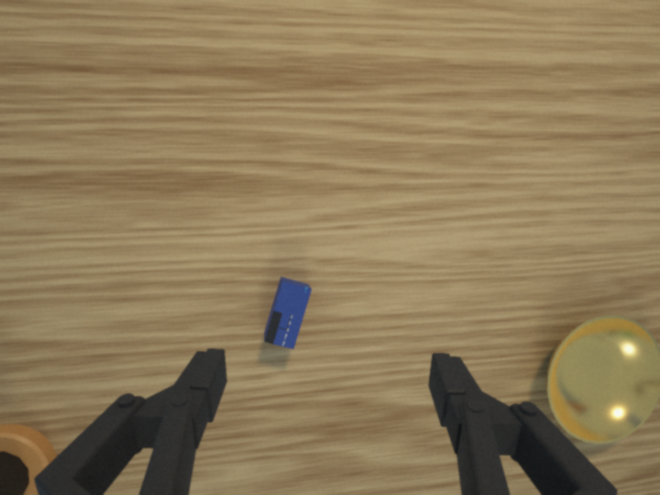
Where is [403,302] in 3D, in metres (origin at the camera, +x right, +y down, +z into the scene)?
(0.083, 0.062, 0.494)

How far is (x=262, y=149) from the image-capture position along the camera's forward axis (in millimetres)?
457

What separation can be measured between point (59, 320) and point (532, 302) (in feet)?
1.696

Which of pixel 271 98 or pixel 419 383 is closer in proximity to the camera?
pixel 271 98

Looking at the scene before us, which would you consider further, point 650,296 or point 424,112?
point 650,296

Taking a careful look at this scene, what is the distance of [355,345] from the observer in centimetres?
48.9

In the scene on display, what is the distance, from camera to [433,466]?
51.5 cm

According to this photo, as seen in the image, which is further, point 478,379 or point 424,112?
point 478,379

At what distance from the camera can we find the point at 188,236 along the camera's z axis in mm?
451

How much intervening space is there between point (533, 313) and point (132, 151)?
479mm

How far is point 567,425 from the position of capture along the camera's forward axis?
1.670 feet

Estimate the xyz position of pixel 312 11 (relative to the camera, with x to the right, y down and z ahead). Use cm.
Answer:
(-1.9, -24.5, 45.5)

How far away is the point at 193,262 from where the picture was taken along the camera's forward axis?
0.454m

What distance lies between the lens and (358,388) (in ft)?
1.618

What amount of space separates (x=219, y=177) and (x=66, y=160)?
0.478 feet

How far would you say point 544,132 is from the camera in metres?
0.508

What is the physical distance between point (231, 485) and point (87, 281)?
0.869 ft

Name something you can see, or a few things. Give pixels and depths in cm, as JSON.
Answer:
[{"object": "bowl", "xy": [604, 379], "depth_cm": 54.0}, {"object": "box", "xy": [287, 313], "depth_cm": 43.9}]
